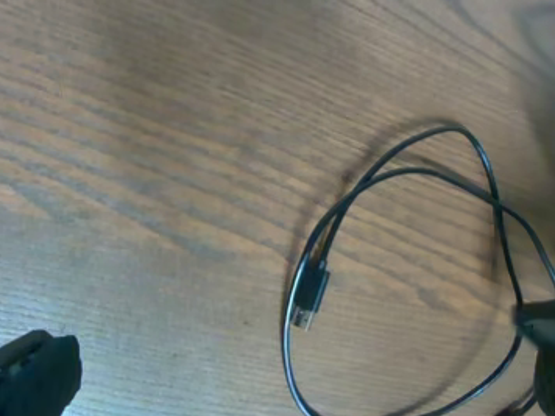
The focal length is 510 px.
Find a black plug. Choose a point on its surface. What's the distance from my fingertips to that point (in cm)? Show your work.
Where the fingertips would meet: pixel (307, 361), depth ≈ 9.5 cm
Black plug: pixel (314, 281), depth ≈ 33.1 cm
Forward = object depth - fingertip depth = 33.1 - 9.5 = 23.6 cm
Right of the fingertips ≈ 0.2 cm
Down from the fingertips ≈ 3.1 cm
Total distance = sqrt(forward^2 + right^2 + down^2) = sqrt(23.6^2 + 0.2^2 + 3.1^2) = 23.8 cm
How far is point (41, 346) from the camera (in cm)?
8.9
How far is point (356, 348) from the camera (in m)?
0.341
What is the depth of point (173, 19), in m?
0.311
